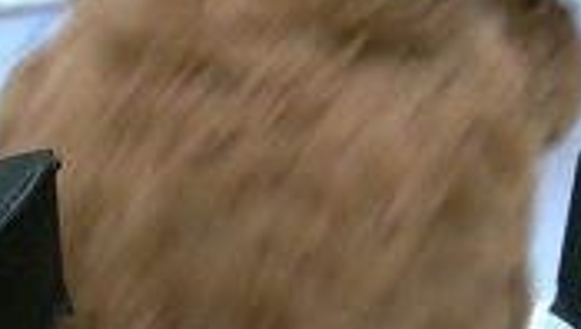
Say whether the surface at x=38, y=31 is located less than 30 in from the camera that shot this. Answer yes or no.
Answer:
yes
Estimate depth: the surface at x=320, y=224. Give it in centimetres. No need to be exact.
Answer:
12 cm
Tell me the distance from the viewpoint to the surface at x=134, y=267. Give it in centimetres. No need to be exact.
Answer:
10 cm
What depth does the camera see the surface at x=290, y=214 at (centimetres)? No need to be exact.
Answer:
12 cm
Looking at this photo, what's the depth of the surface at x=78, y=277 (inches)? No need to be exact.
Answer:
4 in
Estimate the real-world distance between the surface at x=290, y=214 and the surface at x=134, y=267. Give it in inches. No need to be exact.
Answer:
1 in
